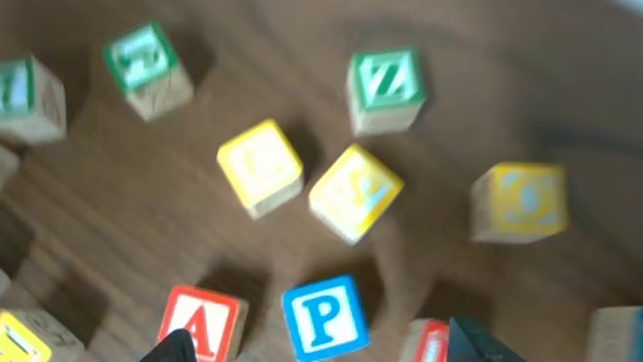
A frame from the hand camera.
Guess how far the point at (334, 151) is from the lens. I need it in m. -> 0.250 m
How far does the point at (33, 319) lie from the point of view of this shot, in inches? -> 8.2 in
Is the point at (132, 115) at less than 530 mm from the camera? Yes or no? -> Yes
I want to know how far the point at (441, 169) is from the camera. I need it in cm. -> 24.7 cm
